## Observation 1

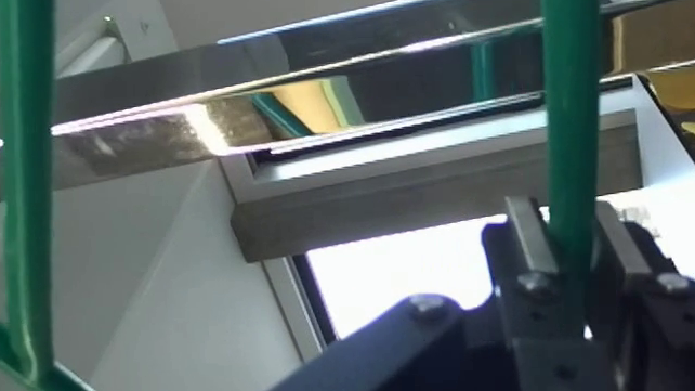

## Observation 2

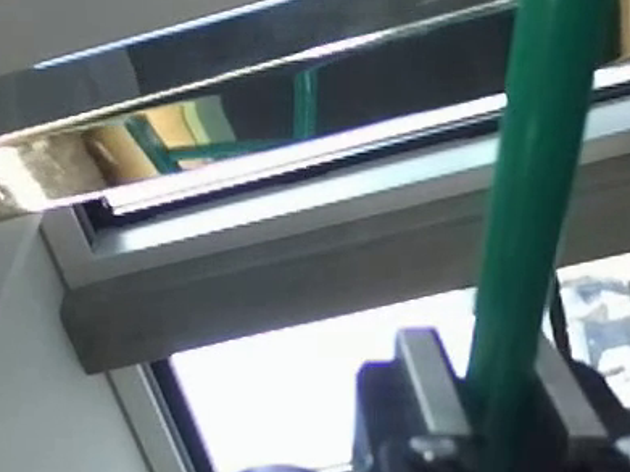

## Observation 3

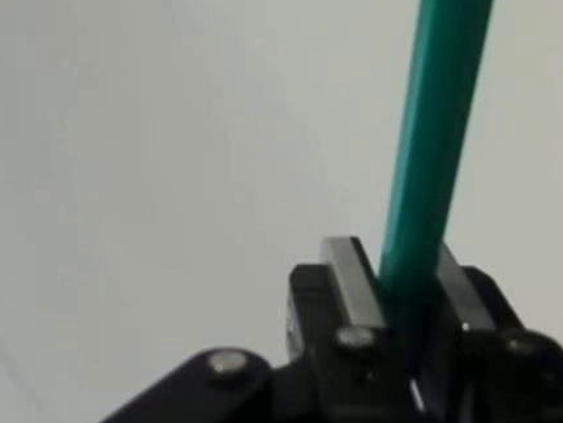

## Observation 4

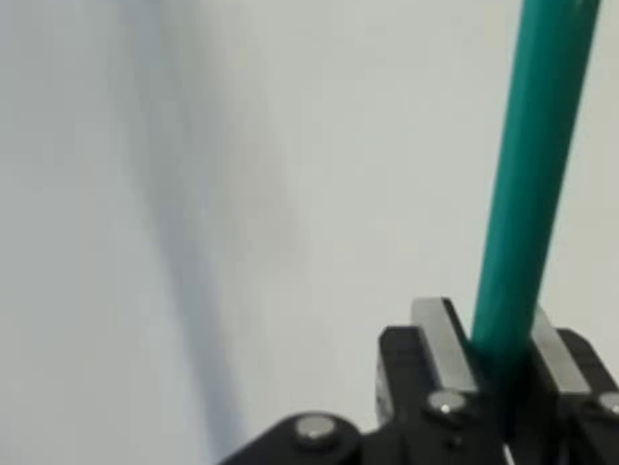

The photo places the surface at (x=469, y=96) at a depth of 20.7 centimetres.
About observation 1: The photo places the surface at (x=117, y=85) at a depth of 21.9 centimetres.
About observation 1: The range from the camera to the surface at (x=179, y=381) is 309.9 centimetres.
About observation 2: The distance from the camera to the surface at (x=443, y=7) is 23.5 centimetres.
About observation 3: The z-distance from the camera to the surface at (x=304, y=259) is 45.7 centimetres.
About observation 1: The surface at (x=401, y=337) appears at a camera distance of 11.4 centimetres.
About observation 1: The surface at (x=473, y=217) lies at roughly 391.3 centimetres from the camera.
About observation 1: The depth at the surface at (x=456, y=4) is 20.2 centimetres.
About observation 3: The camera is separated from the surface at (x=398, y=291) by 15.5 centimetres.
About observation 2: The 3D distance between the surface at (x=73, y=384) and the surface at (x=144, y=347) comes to 32.3 centimetres.
